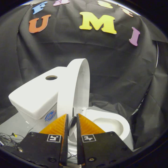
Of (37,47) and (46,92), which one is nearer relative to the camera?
(46,92)

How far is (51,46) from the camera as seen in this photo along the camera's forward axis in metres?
0.720

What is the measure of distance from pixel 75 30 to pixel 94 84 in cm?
81.2

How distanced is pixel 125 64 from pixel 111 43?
327mm

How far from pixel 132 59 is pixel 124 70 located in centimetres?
20.1

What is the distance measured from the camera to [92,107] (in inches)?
47.10

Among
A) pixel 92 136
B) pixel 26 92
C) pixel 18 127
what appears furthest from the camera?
pixel 18 127

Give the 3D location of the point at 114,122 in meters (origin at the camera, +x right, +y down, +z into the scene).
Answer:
(0.270, 0.365, 0.518)

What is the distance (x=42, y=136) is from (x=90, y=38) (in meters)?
0.882

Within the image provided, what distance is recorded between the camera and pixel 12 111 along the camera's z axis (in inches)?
25.96

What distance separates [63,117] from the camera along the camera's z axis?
0.121 meters

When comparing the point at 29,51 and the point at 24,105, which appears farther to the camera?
the point at 29,51

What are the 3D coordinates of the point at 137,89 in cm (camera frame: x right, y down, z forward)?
(75.5, 8.9, 85.3)

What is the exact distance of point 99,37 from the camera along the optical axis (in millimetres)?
643

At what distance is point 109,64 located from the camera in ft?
2.740

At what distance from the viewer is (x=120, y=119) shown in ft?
1.647

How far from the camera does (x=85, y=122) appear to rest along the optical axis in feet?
0.353
